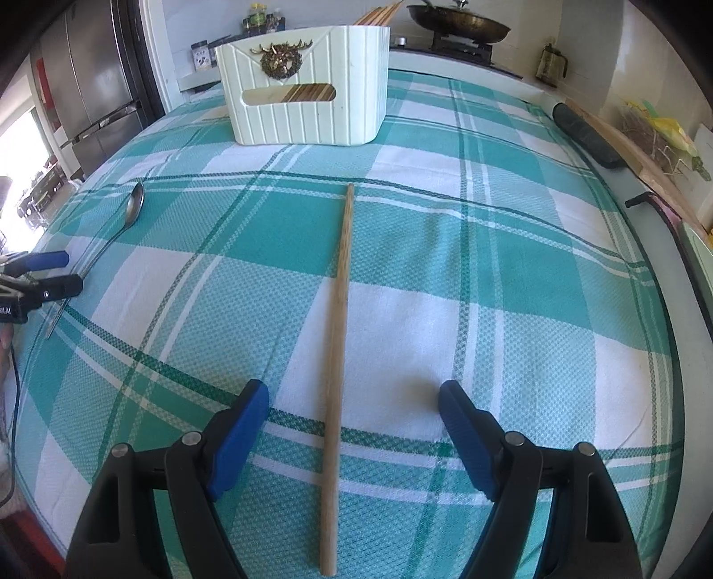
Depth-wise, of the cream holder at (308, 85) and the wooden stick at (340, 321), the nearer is the wooden stick.
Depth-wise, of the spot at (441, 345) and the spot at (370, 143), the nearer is the spot at (441, 345).
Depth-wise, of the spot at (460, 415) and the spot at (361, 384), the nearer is the spot at (460, 415).
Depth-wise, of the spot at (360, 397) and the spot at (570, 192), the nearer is the spot at (360, 397).
